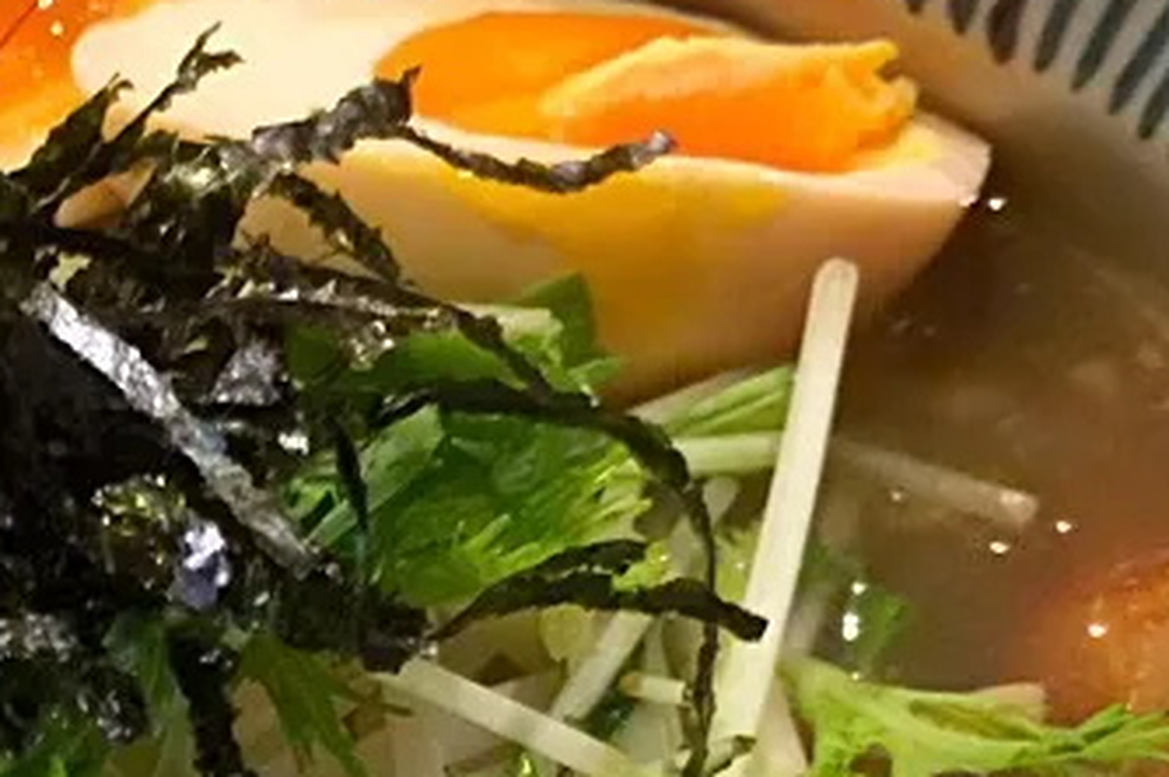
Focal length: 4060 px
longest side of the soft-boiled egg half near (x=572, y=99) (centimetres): 5.6
